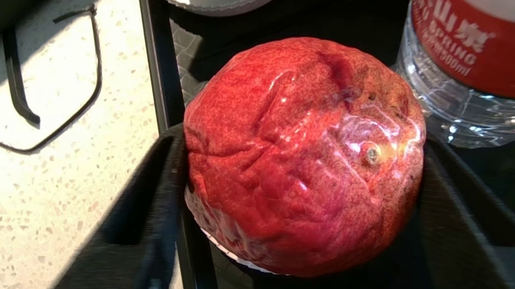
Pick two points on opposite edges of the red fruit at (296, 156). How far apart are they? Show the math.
True size ≈ 6.4 cm
Opposite edges: (187, 147), (422, 167)
Size in the image = √((422 - 187)² + (167 - 147)²) = 236 px
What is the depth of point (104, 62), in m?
0.224
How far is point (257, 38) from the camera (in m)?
0.208
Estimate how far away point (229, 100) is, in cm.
9.3
